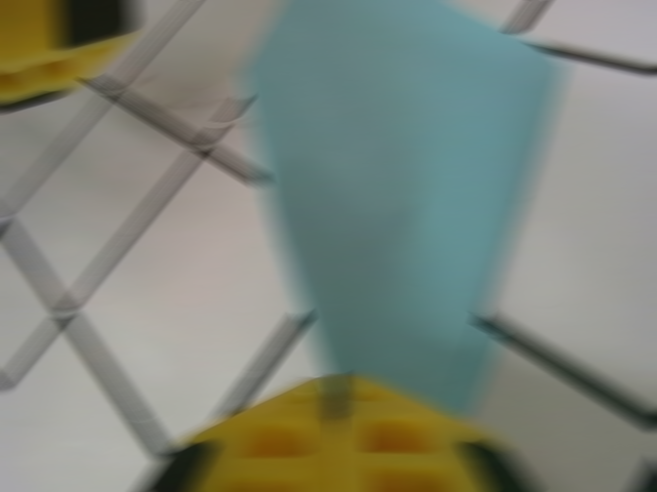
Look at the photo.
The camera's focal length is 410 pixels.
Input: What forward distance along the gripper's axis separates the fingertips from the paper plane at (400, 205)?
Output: 61 millimetres
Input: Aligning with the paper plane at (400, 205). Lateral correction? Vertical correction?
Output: right: 22 millimetres, then up: 25 millimetres
